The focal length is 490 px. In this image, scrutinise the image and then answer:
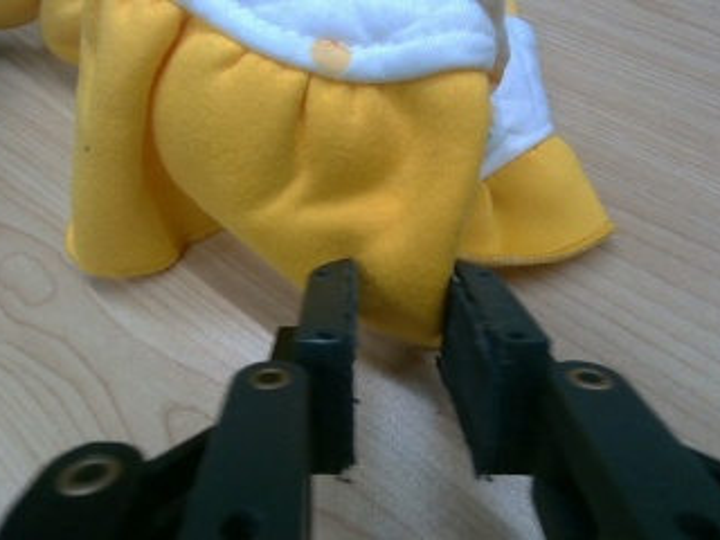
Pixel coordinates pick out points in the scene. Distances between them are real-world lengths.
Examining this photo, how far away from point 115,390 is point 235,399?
7.9cm

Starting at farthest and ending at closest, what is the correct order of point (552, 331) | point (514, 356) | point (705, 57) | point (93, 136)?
point (705, 57)
point (552, 331)
point (93, 136)
point (514, 356)

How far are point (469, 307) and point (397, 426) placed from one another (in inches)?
1.86

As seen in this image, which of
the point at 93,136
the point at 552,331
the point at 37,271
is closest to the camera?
the point at 93,136

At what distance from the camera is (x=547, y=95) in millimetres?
170

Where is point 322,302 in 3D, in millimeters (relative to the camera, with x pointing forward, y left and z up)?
(81, 6, -5)

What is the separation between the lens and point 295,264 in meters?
0.10

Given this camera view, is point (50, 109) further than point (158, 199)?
Yes

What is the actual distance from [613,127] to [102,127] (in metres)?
0.15

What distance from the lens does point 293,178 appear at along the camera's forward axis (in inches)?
3.43

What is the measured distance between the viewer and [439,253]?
0.288ft

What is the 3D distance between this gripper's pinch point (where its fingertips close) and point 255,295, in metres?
0.04

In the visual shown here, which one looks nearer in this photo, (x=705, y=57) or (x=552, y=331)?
(x=552, y=331)

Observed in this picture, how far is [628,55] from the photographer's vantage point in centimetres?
17.8

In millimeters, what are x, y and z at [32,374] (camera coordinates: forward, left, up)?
(130, 88, -28)

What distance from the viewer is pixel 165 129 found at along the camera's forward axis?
8.6cm

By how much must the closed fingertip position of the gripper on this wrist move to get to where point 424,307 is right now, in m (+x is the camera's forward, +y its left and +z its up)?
(-0.018, -0.004, -0.001)

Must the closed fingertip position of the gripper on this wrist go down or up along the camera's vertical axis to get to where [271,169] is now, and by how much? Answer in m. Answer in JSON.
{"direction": "up", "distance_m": 0.024}

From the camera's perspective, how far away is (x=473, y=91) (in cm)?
7.5

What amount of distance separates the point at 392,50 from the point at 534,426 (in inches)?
2.38

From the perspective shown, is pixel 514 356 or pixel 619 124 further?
pixel 619 124

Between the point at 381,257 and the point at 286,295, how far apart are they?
2.04 inches

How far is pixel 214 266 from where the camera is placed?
0.14 meters

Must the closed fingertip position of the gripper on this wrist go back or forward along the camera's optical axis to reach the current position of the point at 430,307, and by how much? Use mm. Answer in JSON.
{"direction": "back", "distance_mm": 18}

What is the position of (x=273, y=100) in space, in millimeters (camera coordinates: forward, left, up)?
(78, 14, 27)

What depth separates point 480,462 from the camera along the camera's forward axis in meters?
0.08

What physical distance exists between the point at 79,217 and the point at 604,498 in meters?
0.13
